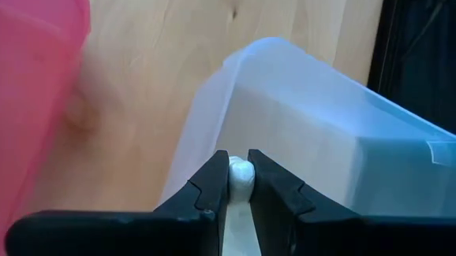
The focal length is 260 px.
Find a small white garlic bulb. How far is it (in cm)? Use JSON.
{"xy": [241, 176], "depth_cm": 8.4}
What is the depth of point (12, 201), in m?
0.130
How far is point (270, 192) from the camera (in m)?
0.069
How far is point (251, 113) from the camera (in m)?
0.182
